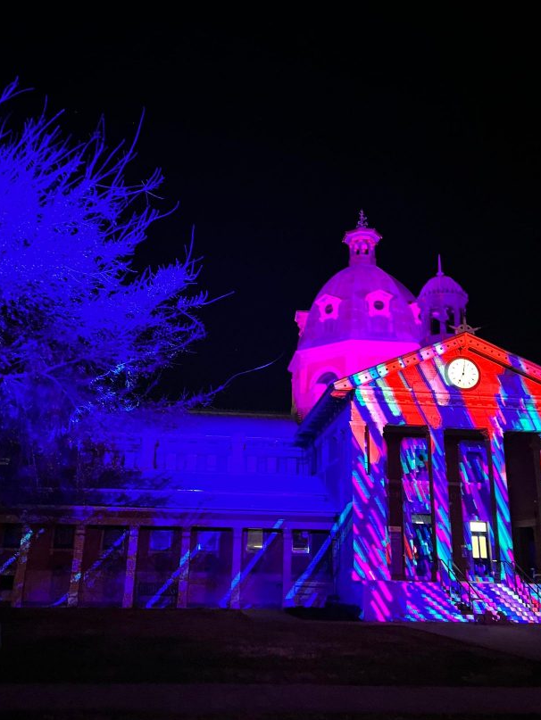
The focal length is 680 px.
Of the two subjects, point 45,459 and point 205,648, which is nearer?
point 205,648

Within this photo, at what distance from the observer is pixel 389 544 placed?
32447 millimetres

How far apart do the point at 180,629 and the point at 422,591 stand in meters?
11.8

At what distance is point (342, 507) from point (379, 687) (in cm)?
2110

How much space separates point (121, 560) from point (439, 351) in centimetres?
1773

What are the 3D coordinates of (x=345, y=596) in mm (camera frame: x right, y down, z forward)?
(3212, 10034, 29097)

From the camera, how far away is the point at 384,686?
33.9 ft

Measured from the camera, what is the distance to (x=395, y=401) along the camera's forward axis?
30.1 m

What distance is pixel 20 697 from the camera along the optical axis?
8954 millimetres

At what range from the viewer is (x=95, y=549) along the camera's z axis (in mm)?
32477

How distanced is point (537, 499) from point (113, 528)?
20235mm

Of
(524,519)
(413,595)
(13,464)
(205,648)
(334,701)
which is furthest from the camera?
(524,519)

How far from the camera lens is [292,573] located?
32.2 meters

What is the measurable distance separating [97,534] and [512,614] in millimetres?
18755

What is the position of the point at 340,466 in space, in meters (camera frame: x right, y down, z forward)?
(3.34, 5.04, 32.33)

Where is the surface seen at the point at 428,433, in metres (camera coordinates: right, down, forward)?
(7.00, 3.24, 30.10)

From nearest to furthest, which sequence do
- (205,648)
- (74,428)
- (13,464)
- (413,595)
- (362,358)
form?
(205,648), (74,428), (13,464), (413,595), (362,358)

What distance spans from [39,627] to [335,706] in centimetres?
1101

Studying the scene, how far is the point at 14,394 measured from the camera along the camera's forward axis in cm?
1447

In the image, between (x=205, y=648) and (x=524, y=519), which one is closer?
(x=205, y=648)

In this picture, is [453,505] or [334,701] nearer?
[334,701]

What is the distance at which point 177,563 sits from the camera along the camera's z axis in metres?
32.9

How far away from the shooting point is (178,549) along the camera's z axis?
1304 inches
